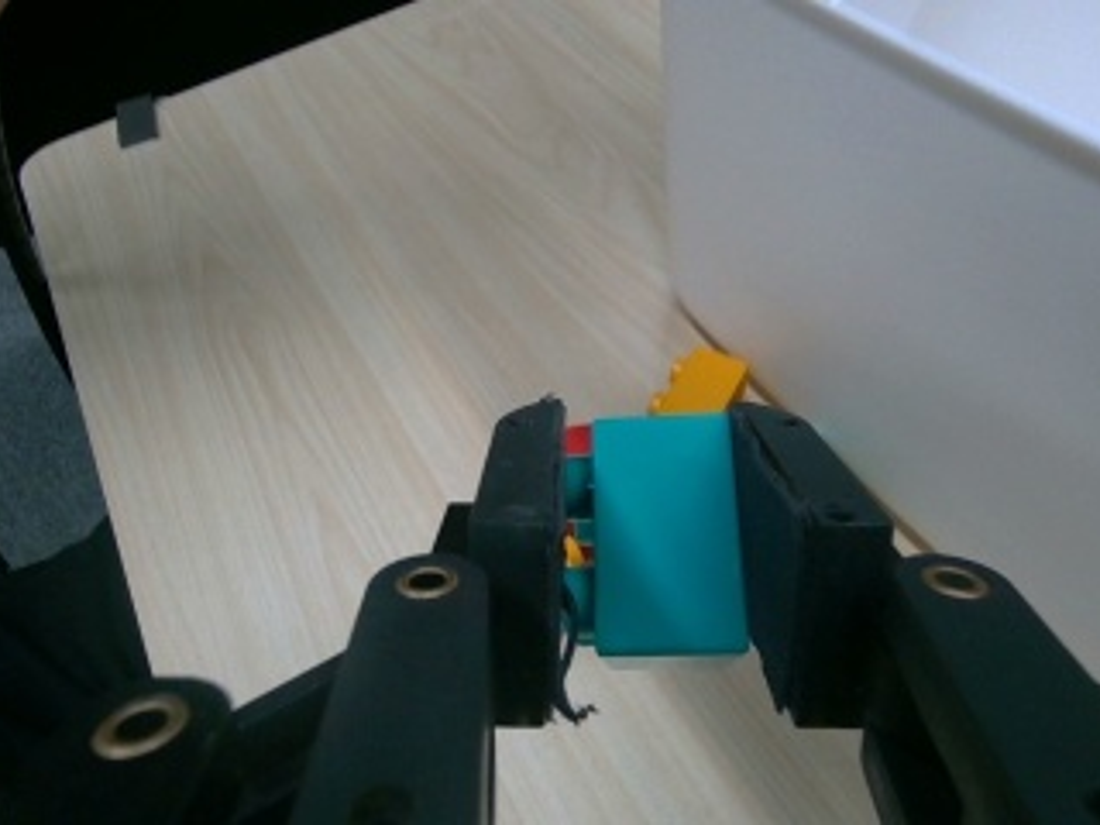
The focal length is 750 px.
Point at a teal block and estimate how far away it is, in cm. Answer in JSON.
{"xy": [665, 503], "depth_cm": 9.5}
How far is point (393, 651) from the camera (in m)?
0.061
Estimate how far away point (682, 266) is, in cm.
27.0
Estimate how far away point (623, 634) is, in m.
0.089
